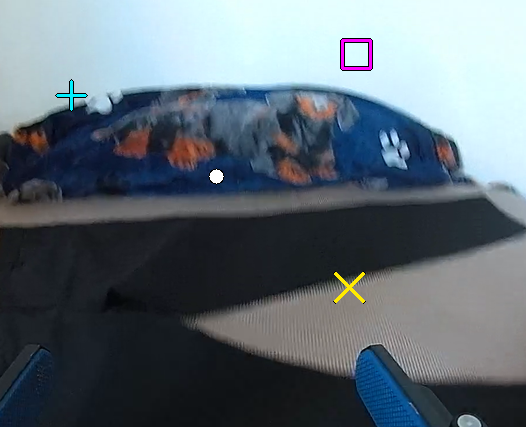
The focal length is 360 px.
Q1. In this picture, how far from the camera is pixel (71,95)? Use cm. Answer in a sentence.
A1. Pixel (71,95) has a depth from the camera of 70.4 cm.

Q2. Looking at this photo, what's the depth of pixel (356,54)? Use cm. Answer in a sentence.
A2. Along the camera's viewing axis, pixel (356,54) is 65.2 cm out.

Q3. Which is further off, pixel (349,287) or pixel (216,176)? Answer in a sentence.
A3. Depth comparison of pixel (349,287) and pixel (216,176): the farther is pixel (216,176).

